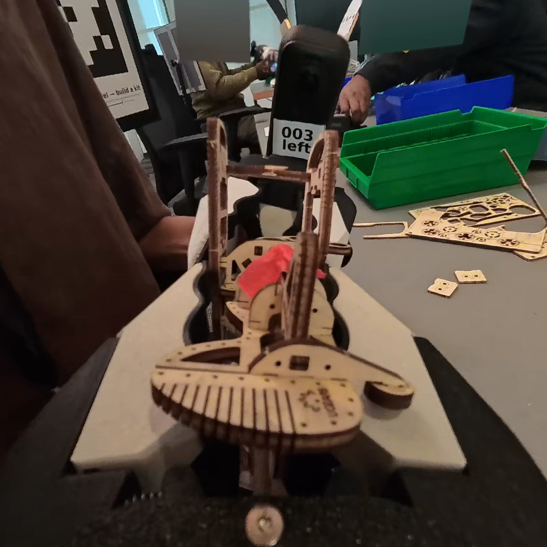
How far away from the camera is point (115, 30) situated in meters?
0.632

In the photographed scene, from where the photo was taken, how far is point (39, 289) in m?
0.199

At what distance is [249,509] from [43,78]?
266 millimetres

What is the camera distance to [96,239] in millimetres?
240

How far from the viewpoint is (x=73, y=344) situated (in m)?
0.218

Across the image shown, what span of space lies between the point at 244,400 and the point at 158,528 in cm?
2.3

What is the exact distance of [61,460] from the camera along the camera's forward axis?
59mm

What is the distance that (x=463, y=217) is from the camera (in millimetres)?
534

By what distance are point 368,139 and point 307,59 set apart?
580 millimetres

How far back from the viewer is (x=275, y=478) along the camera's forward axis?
82 mm

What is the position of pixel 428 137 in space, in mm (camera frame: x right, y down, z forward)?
(337, -290, 746)

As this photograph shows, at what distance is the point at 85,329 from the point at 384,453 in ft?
0.745

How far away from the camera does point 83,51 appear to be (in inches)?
22.93

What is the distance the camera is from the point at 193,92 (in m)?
1.957

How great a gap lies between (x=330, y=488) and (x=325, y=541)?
0.037 feet

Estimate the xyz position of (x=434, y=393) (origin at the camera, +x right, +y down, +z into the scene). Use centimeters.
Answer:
(3.7, 2.8, 7.4)

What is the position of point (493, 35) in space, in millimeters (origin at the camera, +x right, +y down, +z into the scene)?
(675, -719, 1079)
